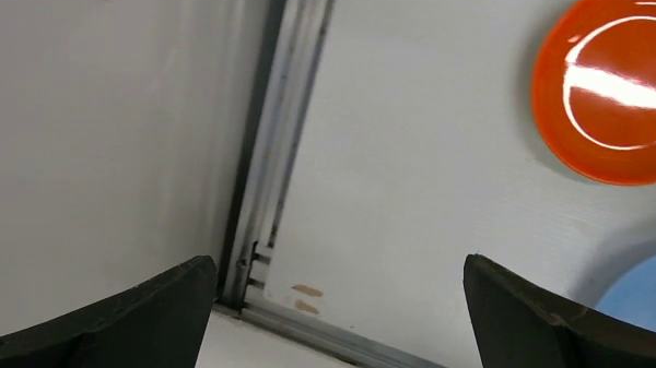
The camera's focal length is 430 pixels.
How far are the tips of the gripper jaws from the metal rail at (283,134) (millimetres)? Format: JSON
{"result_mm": 299}
